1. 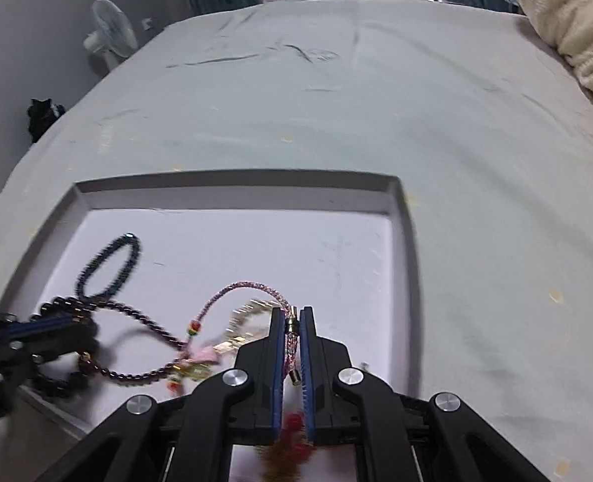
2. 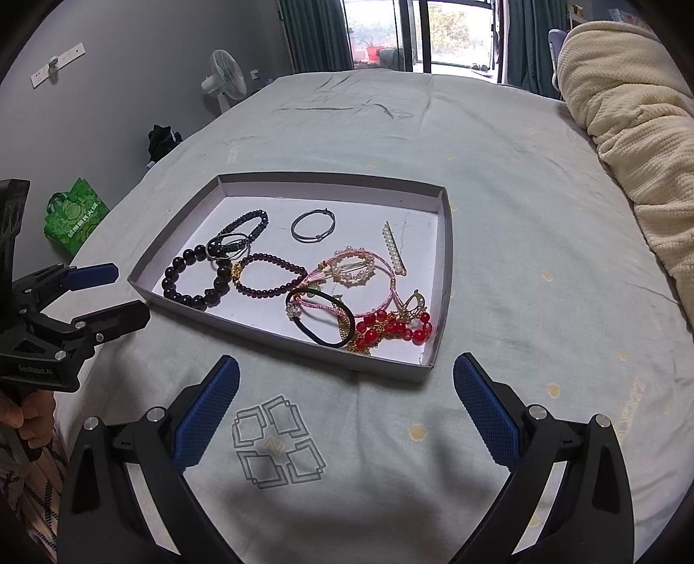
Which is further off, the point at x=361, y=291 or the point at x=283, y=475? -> point at x=361, y=291
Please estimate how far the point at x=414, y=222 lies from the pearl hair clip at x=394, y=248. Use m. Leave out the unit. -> 0.044
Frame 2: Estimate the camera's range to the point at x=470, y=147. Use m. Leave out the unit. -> 0.352
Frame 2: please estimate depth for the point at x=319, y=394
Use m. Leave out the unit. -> 0.176
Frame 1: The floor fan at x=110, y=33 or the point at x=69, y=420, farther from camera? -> floor fan at x=110, y=33
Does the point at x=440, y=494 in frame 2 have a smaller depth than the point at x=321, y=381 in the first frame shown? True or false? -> False
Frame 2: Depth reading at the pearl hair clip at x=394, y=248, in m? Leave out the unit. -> 0.246
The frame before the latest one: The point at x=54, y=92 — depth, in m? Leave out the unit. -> 1.067
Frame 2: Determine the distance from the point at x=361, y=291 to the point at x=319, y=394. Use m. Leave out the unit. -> 0.090
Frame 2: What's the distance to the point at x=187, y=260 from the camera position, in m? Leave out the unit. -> 0.257
